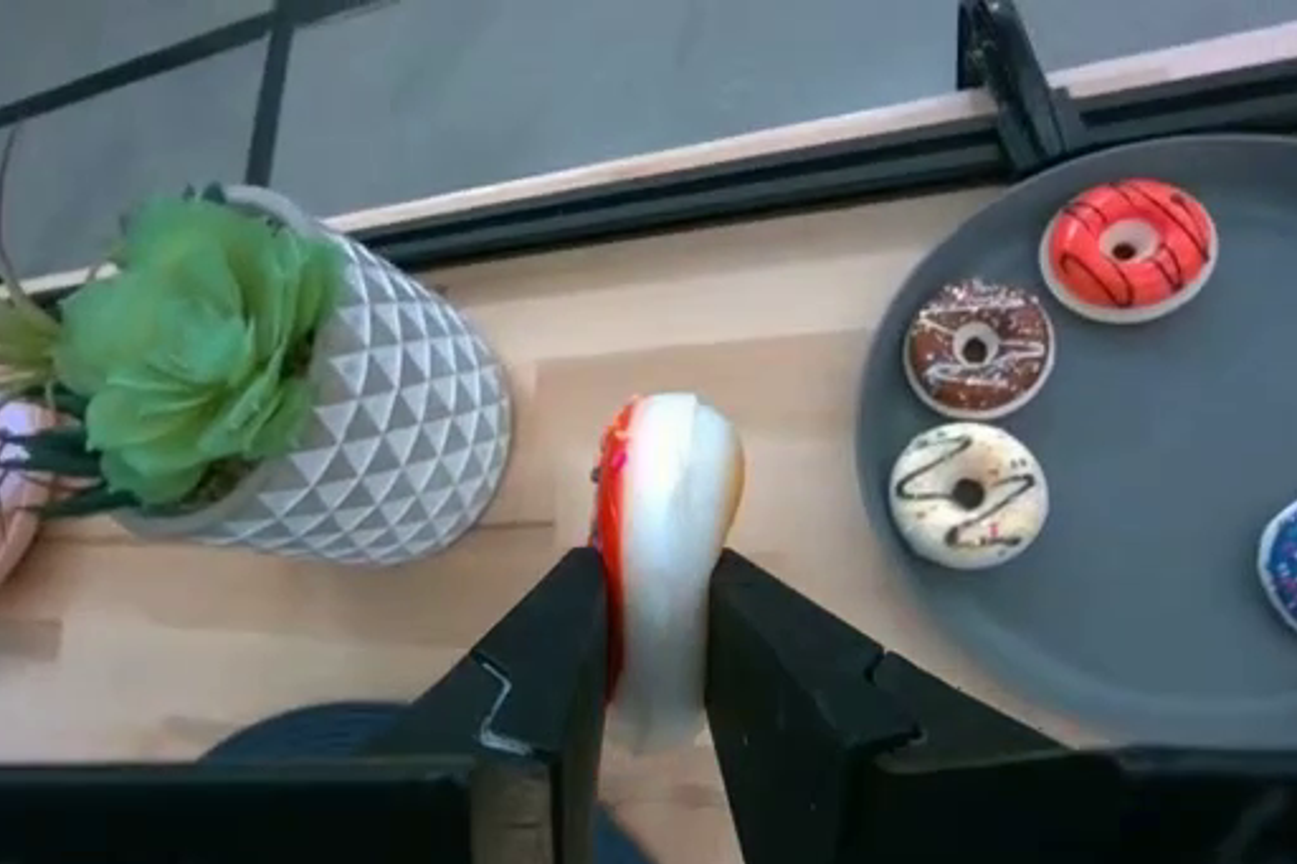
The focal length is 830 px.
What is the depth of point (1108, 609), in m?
0.264
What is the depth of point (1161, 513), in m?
0.264
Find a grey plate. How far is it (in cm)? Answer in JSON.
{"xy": [1214, 409], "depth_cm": 26.4}
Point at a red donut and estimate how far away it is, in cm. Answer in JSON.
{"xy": [1131, 239], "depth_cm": 27.3}
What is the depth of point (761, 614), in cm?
8.3
